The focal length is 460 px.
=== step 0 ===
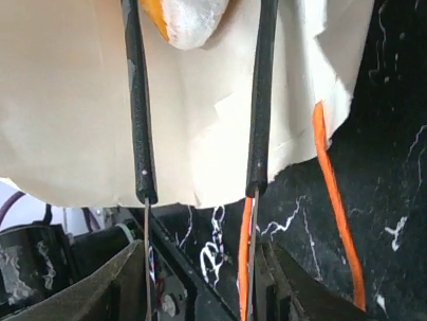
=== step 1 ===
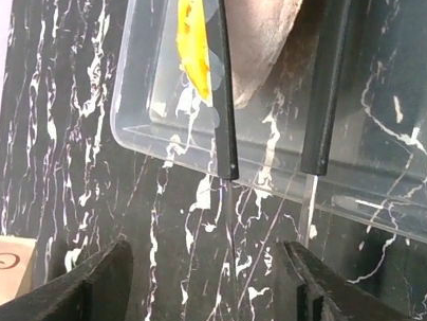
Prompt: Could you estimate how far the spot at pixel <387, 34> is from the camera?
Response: 0.189 m

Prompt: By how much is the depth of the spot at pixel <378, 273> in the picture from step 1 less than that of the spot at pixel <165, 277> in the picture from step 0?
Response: 0.222 m

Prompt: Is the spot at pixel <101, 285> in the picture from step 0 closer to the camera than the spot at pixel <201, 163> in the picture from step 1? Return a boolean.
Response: true

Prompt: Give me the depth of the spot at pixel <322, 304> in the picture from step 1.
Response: 0.088 m

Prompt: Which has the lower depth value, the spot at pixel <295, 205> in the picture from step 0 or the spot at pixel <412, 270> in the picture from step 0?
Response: the spot at pixel <412, 270> in the picture from step 0

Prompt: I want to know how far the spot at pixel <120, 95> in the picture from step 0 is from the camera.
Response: 0.203 m

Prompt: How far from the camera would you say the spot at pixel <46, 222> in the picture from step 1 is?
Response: 0.445 m

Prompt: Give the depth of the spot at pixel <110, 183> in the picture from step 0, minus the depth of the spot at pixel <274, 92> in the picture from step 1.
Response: -0.037 m

